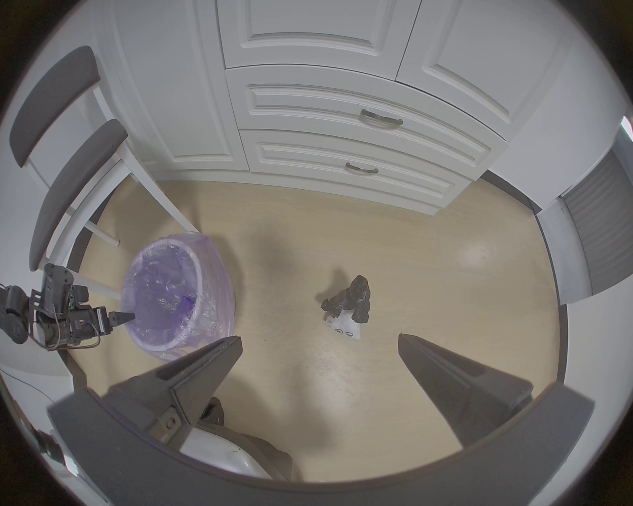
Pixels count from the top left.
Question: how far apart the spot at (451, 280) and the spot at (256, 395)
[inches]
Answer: 31.4 inches

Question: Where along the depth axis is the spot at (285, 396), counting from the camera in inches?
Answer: 15.7 inches

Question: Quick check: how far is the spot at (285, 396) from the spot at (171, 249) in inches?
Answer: 19.1 inches

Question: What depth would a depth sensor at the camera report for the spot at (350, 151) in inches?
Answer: 18.3 inches

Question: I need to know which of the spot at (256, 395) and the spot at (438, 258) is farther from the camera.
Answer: The spot at (438, 258)

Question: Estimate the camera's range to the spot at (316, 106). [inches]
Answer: 13.6 inches

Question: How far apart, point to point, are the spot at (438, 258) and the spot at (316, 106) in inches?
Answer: 26.8 inches

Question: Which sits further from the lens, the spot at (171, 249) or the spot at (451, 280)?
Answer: The spot at (451, 280)

